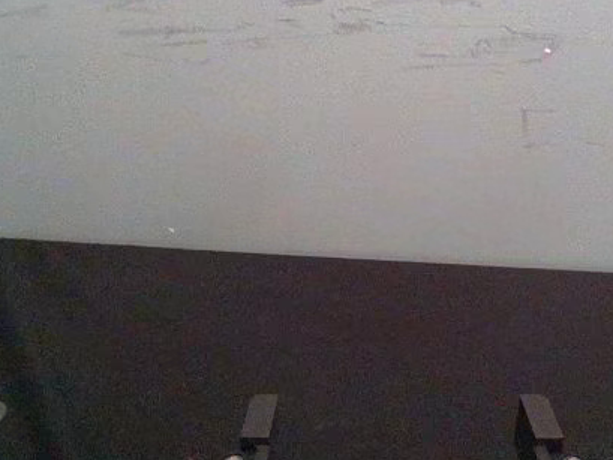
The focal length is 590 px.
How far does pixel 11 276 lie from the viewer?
436mm

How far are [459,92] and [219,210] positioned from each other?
7.60 inches

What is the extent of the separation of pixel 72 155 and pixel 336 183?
0.19 metres

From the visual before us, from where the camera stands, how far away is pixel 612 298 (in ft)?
1.22

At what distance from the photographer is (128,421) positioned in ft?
1.02

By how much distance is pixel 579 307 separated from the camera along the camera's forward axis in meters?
0.37

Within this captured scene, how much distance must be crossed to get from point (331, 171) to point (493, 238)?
125 millimetres

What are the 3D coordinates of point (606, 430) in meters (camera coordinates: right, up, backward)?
(0.151, -0.102, -0.282)

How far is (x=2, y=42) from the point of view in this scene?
16.32 inches

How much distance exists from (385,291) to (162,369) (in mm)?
148

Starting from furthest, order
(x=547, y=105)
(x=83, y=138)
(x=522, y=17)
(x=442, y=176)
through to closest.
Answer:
(x=83, y=138) → (x=442, y=176) → (x=547, y=105) → (x=522, y=17)

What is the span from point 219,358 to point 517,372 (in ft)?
0.56

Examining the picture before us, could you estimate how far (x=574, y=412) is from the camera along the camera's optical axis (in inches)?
11.57

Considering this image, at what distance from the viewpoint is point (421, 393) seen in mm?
312

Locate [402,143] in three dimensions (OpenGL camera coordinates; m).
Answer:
(0.064, 0.058, -0.390)

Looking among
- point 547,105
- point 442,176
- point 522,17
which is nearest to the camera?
point 522,17

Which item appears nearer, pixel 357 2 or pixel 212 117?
pixel 357 2

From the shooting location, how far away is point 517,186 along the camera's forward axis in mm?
389

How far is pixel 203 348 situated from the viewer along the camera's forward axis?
1.169 ft

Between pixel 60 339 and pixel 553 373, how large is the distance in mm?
291

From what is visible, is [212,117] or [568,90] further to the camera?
[212,117]

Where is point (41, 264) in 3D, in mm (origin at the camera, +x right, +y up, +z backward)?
(-190, -25, -449)
